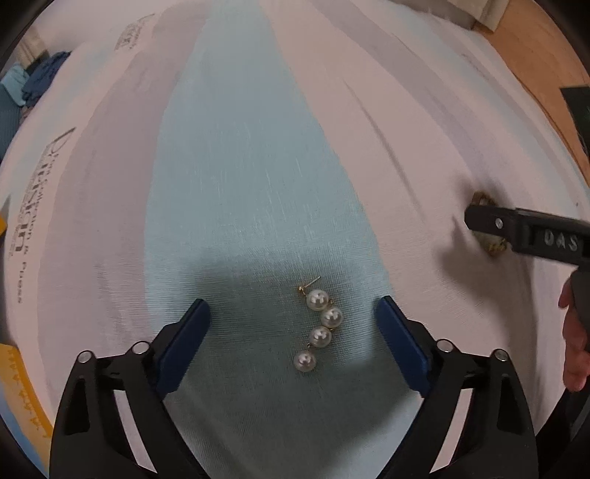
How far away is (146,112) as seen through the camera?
0.587ft

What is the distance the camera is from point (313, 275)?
5.01 inches

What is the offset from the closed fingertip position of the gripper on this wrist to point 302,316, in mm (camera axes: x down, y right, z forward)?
(6, 5, -12)

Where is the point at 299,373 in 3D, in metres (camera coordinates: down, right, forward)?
(0.071, 0.004, 0.108)

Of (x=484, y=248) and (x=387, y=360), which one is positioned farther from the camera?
(x=484, y=248)

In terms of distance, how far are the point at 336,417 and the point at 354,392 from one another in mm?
19

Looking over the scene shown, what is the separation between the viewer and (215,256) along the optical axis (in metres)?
0.128

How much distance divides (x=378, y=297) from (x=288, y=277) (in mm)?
54

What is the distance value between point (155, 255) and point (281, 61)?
0.876ft

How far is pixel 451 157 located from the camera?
0.174m

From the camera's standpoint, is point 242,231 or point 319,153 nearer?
point 242,231

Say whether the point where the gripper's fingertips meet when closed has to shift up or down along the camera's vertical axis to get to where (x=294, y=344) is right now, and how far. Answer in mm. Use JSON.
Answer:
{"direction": "down", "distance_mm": 20}

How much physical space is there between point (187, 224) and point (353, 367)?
13.2cm

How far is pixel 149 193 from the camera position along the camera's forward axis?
0.464 ft

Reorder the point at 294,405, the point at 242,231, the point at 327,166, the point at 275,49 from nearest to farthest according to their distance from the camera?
1. the point at 294,405
2. the point at 242,231
3. the point at 327,166
4. the point at 275,49

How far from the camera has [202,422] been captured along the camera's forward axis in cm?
9.3

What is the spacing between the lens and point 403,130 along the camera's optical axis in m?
0.181

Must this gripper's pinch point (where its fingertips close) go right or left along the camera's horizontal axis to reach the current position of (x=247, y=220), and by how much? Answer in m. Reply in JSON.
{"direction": "left", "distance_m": 0.028}

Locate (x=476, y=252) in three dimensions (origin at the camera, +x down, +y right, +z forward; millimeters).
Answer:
(8, 147, 138)

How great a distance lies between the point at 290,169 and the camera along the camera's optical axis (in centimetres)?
15.3

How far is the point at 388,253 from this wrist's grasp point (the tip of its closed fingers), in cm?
6.7

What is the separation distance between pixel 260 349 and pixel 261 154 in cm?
13.1

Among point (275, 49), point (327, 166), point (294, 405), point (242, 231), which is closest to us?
point (294, 405)

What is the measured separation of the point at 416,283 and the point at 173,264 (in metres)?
0.152

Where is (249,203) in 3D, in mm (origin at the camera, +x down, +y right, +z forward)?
(-25, -28, 141)

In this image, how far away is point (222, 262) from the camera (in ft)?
0.417

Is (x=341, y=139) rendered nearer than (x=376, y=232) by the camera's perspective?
No
